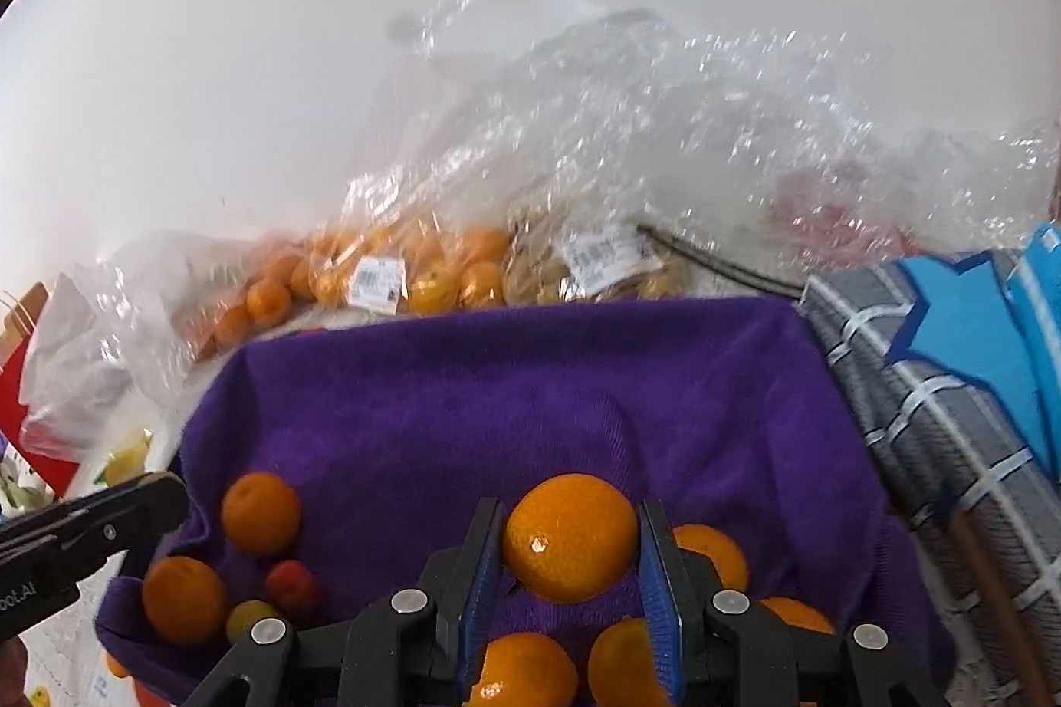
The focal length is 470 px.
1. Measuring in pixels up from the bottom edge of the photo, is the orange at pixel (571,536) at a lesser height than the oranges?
no
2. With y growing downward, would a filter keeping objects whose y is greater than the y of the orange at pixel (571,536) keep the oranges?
yes
